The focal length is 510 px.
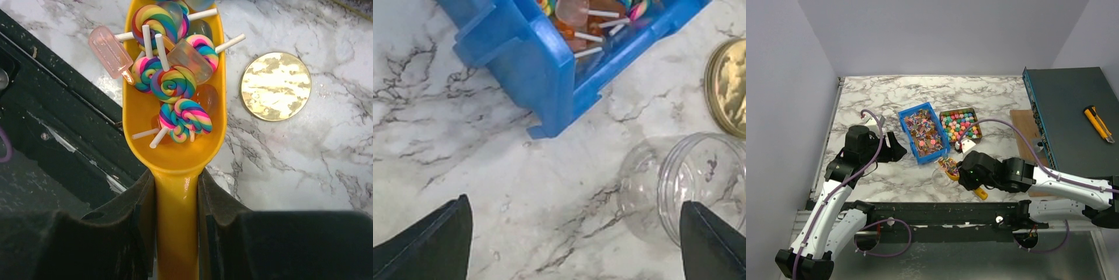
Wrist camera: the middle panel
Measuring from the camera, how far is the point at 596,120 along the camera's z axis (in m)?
0.366

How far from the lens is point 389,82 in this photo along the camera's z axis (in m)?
0.311

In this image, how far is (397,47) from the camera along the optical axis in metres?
0.313

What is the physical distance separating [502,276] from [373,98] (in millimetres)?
135

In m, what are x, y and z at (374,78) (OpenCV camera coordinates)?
(-0.107, -0.036, 0.307)

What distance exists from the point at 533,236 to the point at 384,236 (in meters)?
0.093

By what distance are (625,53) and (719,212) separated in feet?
0.563

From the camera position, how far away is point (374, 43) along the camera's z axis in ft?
1.011

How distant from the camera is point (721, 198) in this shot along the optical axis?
41.1 cm

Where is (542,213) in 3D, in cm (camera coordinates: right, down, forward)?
(-1.1, 5.0, 34.7)

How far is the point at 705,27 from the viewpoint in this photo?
0.411 m

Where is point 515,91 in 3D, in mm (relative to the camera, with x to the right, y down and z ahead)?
(-27, -30, 318)

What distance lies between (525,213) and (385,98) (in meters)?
0.113

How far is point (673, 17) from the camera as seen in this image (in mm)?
330

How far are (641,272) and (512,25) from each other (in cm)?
22.3

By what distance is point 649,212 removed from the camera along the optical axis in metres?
0.382

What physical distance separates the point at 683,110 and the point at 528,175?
0.457 feet

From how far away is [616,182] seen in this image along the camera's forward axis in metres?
0.372
